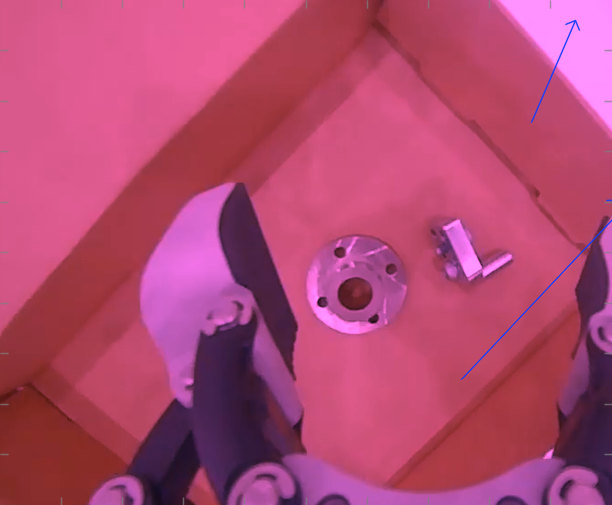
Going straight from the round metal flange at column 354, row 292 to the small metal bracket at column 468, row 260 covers 6.8 cm.
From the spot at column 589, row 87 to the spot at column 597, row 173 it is 7.8 cm.
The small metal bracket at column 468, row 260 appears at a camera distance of 23.1 cm.
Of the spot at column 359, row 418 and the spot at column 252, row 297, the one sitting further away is the spot at column 359, row 418.
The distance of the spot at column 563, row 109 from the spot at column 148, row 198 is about 18.7 cm.
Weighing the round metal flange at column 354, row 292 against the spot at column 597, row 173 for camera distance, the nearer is the spot at column 597, row 173.
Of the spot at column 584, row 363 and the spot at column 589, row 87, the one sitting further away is the spot at column 589, row 87.
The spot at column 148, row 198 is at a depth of 20.7 cm.
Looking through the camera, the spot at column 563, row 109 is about 16.7 cm away.
